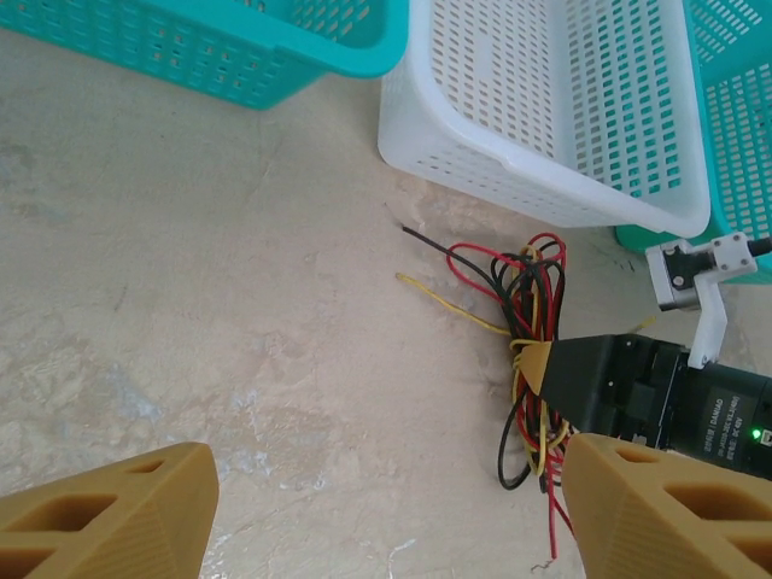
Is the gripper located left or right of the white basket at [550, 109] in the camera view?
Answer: Left.
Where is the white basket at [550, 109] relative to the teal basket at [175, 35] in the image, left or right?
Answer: Right.
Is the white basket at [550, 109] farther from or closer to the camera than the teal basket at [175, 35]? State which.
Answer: Farther.
